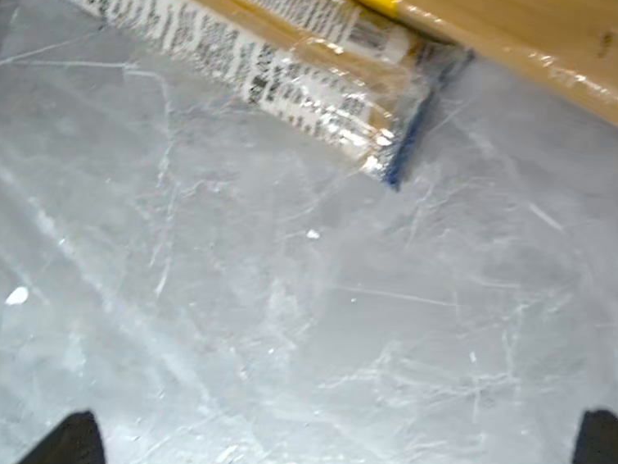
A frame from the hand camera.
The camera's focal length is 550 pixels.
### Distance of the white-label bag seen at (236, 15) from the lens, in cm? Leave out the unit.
27.9

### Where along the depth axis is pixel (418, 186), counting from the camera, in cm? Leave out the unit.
29.5

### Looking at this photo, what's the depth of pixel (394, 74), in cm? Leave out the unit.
26.7

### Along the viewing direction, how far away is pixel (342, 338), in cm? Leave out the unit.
30.2

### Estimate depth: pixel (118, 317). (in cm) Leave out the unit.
32.6

